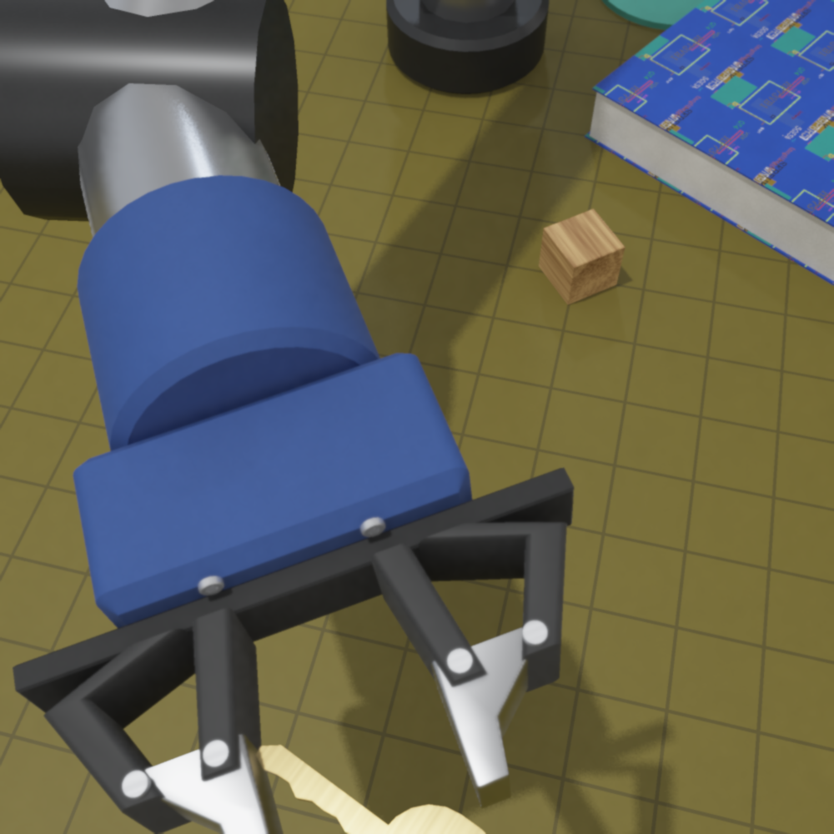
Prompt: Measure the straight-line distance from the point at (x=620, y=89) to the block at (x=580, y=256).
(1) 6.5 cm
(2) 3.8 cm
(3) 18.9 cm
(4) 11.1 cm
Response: (4)

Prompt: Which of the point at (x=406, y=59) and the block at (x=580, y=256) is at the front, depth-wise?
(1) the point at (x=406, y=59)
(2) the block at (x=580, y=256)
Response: (2)

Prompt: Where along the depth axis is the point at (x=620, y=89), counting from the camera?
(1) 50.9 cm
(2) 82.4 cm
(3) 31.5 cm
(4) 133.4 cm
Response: (1)

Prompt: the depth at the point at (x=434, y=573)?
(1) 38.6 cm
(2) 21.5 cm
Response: (2)

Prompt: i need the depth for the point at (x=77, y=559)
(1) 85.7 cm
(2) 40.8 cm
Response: (2)

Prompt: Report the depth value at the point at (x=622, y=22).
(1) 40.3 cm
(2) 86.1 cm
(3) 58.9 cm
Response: (3)

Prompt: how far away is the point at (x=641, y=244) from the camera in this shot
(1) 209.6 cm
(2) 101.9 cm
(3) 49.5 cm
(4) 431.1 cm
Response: (3)

